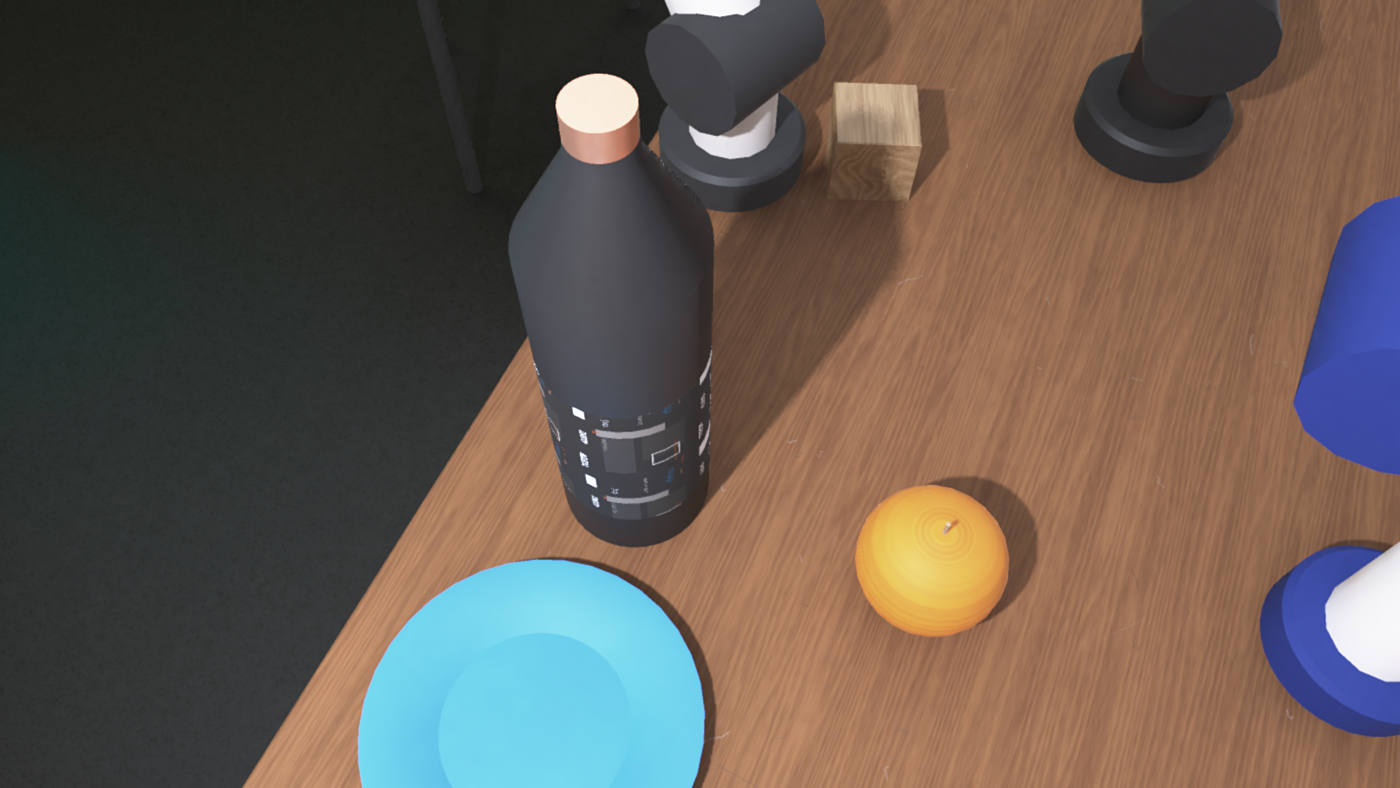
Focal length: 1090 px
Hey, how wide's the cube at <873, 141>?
6.3 cm

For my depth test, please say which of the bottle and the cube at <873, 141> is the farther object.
The cube

